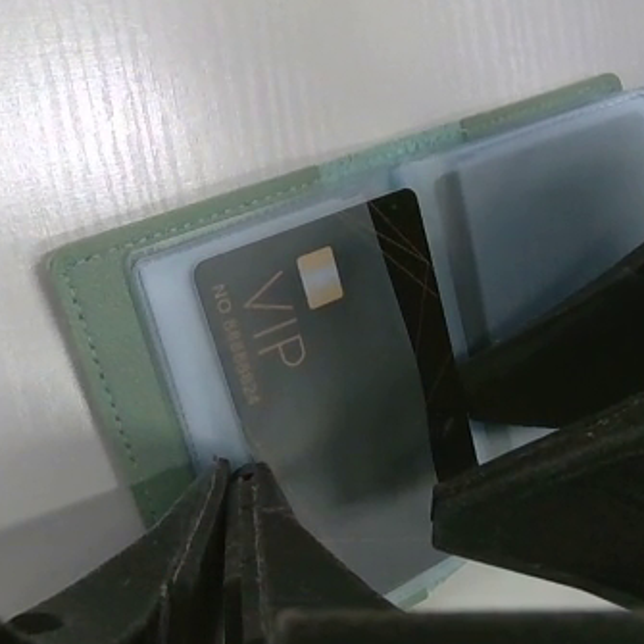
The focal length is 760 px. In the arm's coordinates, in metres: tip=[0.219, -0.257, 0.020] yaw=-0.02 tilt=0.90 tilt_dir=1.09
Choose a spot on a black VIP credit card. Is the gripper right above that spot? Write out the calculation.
Black VIP credit card: pixel (323, 310)
Where the gripper would land: (226, 480)
Offset right in the image ≈ 0.023 m
Offset up in the image ≈ 0.033 m
Image right, in the arm's axes = (cos(yaw), sin(yaw)) = (cos(-0.02), sin(-0.02)) = (1.000, -0.020)
Image up, in the arm's axes = (-sin(yaw), cos(yaw)) = (0.020, 1.000)
Move = offset right × image right + offset up × image up = 0.023 × (1.000, -0.020) + 0.033 × (0.020, 1.000) = (0.024, 0.033) m
Target = tip + move = (0.219, -0.257) + (0.024, 0.033) = (0.243, -0.224) m
Distance to move = √(0.024² + 0.033²) = 0.041 m
Lined up (within 0.02 m)? 0.041 ≥ 0.02, so no
